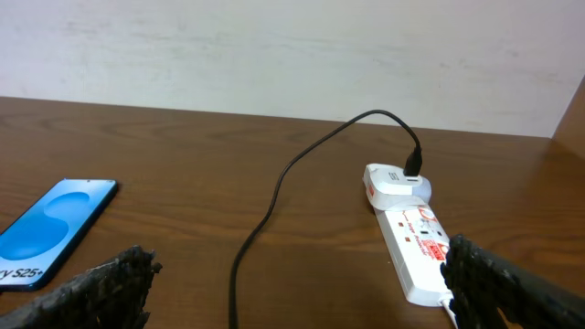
viewer distance to the phone near x=43, y=236: 29.5 cm
sideways move to the phone near x=43, y=236: left 24.9 cm
